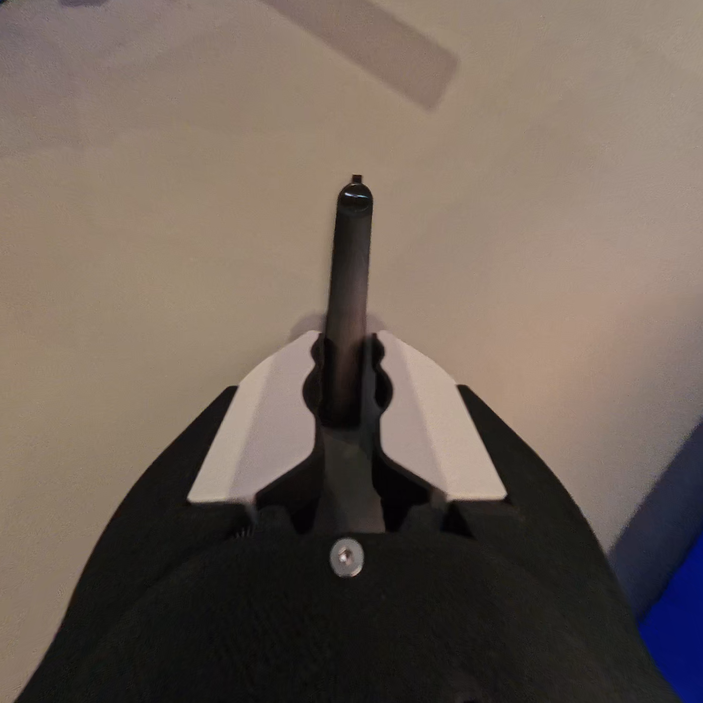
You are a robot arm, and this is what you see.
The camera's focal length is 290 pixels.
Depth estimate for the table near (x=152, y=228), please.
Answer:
Approximately 0.158 meters.
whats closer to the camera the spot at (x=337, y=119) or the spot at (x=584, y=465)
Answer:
The spot at (x=584, y=465).
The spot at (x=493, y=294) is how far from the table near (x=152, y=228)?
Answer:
Approximately 0.185 meters.
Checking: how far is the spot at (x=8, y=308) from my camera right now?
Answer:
Approximately 0.149 meters.
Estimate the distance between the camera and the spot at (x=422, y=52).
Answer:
Approximately 0.183 meters.
